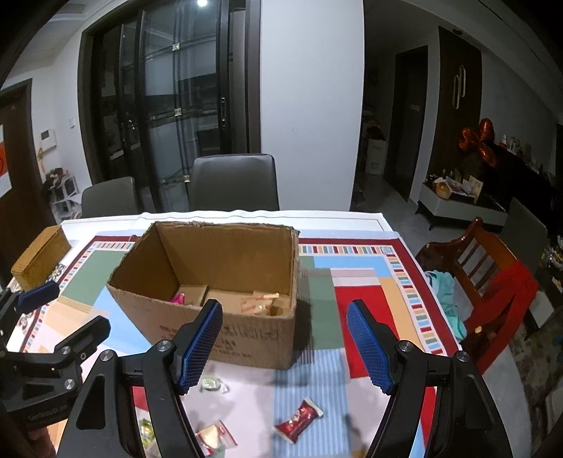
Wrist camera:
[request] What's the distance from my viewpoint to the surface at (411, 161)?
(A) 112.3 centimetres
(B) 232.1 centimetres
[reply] B
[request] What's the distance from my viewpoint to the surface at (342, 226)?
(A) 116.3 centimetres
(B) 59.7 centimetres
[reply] B
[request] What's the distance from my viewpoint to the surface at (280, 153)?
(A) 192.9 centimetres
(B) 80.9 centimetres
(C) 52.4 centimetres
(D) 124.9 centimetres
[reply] D
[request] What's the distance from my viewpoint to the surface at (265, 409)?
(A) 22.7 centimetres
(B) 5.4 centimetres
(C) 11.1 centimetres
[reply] A
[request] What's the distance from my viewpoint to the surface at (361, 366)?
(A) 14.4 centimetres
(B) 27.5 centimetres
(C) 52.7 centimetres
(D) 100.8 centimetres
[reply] B
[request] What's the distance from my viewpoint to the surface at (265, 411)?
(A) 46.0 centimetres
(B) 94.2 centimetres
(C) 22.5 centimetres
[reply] C
